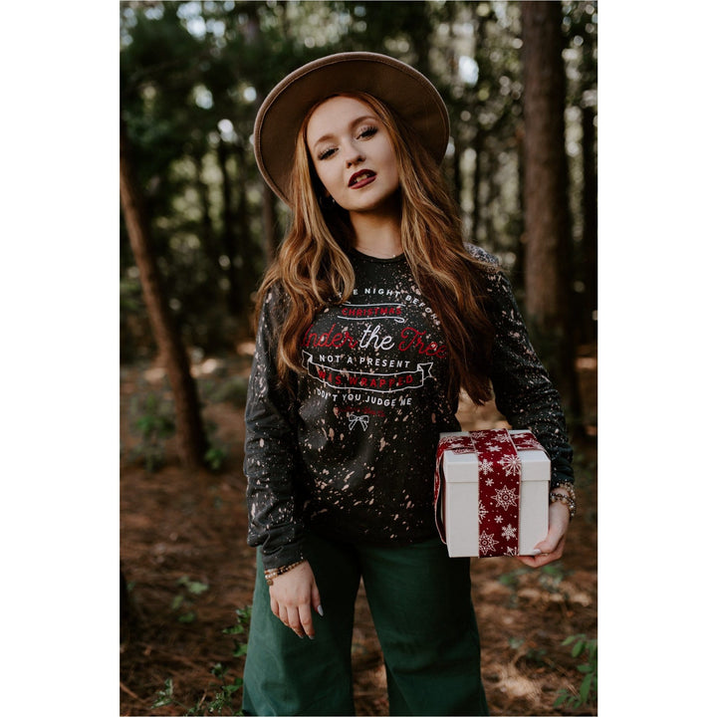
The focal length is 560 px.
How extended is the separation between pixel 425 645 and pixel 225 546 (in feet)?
7.55

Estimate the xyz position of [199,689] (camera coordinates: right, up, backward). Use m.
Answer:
(-0.62, -1.29, -2.19)

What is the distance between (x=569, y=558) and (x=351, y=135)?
10.1 ft

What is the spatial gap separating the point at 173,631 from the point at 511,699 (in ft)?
4.98

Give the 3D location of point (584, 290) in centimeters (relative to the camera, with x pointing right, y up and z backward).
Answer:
(354, 107, -880)

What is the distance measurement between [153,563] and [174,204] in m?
10.3

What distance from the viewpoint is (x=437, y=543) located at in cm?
158

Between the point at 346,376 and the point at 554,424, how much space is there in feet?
1.92

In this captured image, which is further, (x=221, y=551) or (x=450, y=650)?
(x=221, y=551)

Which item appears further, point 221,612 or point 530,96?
point 530,96

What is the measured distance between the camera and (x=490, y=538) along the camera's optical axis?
136 centimetres

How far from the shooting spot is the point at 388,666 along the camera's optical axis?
1.69 m

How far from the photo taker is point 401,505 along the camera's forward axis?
1515 mm

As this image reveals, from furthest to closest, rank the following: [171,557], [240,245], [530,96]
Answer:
[240,245], [530,96], [171,557]

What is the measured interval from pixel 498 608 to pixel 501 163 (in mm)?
12697

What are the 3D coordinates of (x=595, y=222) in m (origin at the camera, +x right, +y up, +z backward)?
(3.40, 1.95, -8.04)

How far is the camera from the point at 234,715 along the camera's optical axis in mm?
1896

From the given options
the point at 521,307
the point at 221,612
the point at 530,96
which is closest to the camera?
the point at 221,612

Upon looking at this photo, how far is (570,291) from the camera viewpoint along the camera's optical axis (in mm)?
4871

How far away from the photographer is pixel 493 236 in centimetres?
1326

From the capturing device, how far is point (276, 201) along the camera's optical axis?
428 inches

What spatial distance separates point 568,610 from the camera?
2955mm

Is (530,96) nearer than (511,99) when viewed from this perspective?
Yes
